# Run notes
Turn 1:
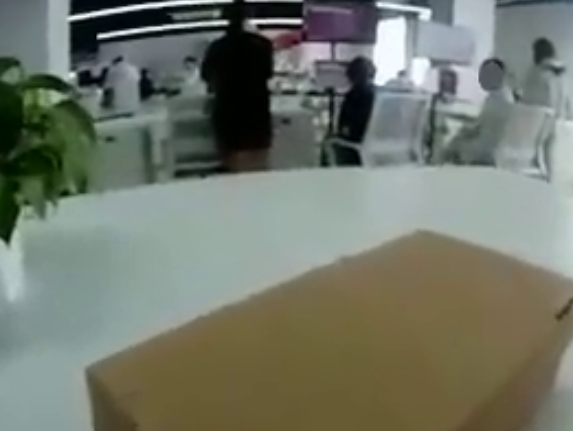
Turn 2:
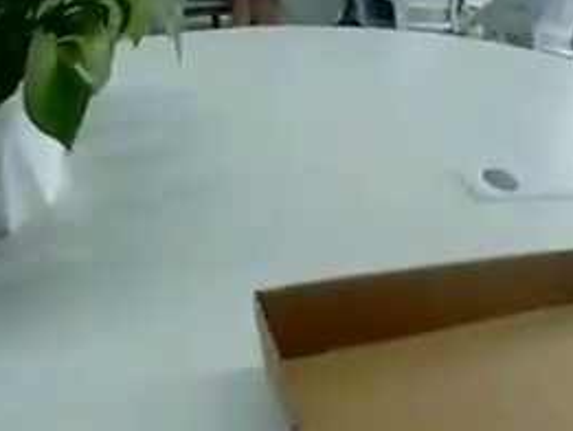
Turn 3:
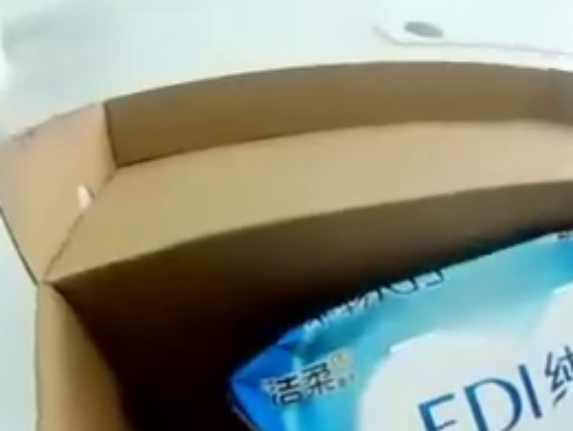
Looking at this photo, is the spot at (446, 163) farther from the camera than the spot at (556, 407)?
Yep
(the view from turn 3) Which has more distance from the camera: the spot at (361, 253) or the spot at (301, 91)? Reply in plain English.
The spot at (301, 91) is further away.
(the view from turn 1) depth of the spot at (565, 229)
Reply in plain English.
Looks like 70 cm.
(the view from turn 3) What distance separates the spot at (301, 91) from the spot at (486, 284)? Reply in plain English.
17 cm or so.
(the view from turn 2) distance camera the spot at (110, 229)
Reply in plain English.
Around 36 cm.
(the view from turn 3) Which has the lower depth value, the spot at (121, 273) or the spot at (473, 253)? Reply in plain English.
The spot at (121, 273) is nearer the lens.
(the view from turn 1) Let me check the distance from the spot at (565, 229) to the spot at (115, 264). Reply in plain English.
I get 72 cm.
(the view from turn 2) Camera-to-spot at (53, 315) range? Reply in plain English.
About 29 cm.
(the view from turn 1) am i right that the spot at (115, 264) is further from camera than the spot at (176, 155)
Nope
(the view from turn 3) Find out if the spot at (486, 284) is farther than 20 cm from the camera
Nope
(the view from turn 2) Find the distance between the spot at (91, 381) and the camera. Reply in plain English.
Around 25 cm.
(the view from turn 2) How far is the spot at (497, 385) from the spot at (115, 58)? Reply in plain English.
They're about 77 cm apart.
